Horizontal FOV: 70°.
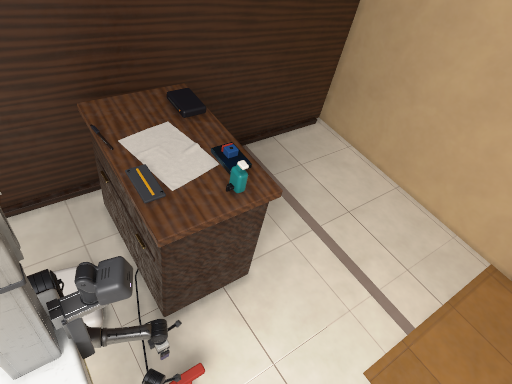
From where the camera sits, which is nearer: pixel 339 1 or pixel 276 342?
pixel 276 342

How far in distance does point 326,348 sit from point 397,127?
6.136ft

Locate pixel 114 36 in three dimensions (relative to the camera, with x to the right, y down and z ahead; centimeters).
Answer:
(-77.5, -85.2, 198.8)

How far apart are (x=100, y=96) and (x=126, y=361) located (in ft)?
4.915

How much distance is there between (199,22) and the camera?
222.5cm

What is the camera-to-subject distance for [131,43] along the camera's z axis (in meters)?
2.069

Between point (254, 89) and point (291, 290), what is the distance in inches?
62.17

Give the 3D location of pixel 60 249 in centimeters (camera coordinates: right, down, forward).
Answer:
(-119.1, 35.0, 221.1)

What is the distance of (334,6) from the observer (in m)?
2.788

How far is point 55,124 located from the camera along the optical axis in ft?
6.997

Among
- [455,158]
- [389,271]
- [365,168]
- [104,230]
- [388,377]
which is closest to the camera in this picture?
[388,377]

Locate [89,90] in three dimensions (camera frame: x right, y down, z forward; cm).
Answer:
(-96.9, -59.1, 211.3)

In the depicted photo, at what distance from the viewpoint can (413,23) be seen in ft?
8.599

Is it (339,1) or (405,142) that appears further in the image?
(405,142)

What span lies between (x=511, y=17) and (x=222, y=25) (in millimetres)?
1733

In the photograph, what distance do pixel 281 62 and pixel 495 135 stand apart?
5.248 ft

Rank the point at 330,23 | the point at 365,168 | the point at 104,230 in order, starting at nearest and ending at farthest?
the point at 104,230 → the point at 330,23 → the point at 365,168

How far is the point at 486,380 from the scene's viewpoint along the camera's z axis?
2.091 m

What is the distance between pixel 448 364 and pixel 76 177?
2.619 meters

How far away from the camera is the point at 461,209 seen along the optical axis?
277.5 centimetres

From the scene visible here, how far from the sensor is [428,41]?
2.575 meters

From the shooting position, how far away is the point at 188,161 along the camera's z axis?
1.767 metres
